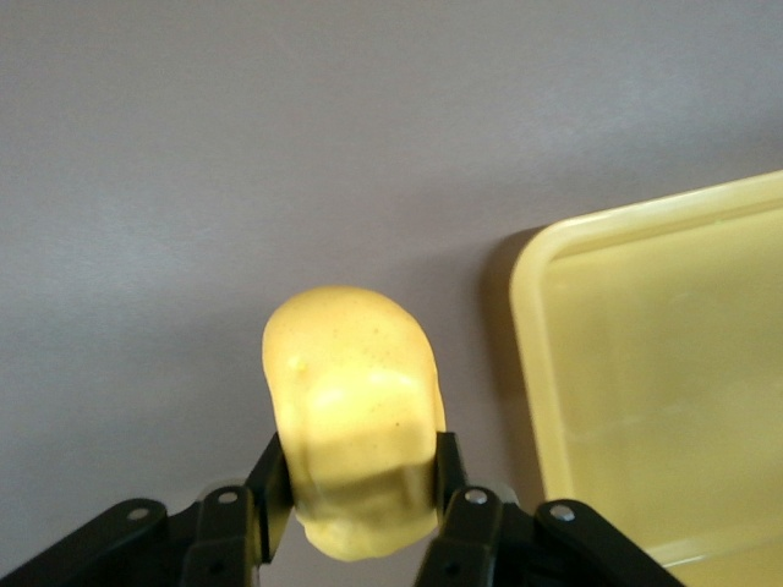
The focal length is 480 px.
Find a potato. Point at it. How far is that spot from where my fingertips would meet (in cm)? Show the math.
Where the fingertips would meet: at (365, 477), depth ≈ 16.4 cm
Potato: at (351, 416), depth ≈ 13.4 cm
Ahead = object depth - fingertip depth = 13.4 - 16.4 = -3.0 cm
Right of the fingertips ≈ -0.2 cm
Down from the fingertips ≈ -2.9 cm
Distance = √(ahead² + right² + down²) = √((-3.0)² + (-0.2)² + (-2.9)²) = 4.2 cm
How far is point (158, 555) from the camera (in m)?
0.104
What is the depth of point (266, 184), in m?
0.260
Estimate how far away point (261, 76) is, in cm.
25.2
